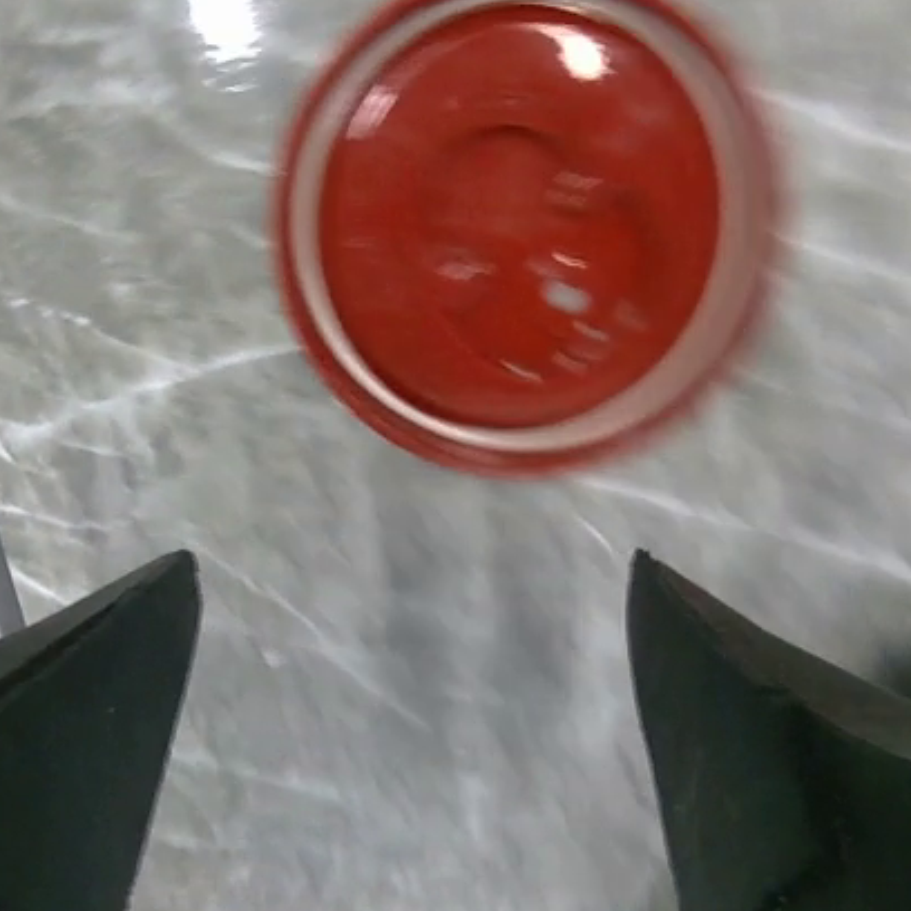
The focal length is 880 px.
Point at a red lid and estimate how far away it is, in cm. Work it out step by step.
Location: (528, 179)
Opposite edges: (296, 329), (748, 103)
Apparent size = √((748 − 296)² + (329 − 103)²) = 505 px
Actual size ≈ 12.1 cm
Depth = focal length × actual size / apparent size = 880 × 12.1 / 505 = 21.1 cm
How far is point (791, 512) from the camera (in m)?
0.245
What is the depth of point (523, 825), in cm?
28.6
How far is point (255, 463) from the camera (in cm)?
24.3
